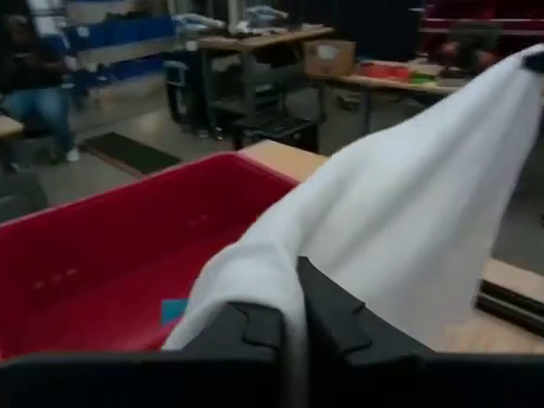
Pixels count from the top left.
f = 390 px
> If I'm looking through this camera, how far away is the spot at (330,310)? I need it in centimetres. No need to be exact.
roughly 7 centimetres
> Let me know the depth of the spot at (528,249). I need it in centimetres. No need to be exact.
roughly 241 centimetres
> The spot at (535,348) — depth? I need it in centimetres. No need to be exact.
roughly 69 centimetres
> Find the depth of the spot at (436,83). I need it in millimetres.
roughly 3080 millimetres
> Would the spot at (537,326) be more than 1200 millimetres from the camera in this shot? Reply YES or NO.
NO
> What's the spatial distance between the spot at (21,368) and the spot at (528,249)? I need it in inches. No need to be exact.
roughly 114 inches
